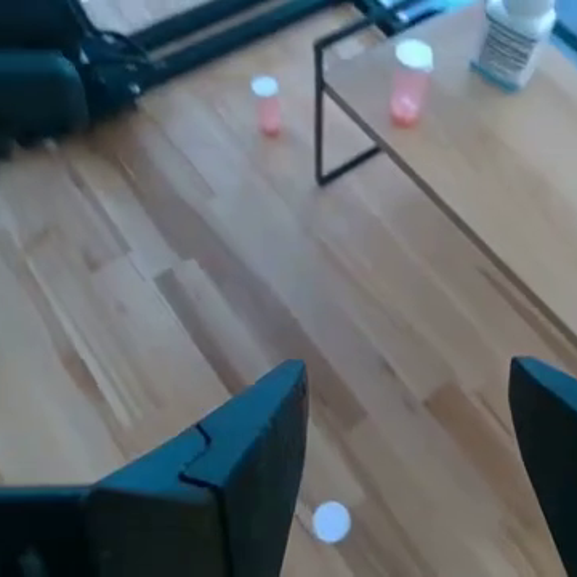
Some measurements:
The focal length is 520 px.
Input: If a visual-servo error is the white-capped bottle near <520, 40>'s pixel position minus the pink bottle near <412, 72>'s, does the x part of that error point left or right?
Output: right
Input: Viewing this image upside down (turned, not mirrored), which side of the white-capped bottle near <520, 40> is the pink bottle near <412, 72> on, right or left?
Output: right
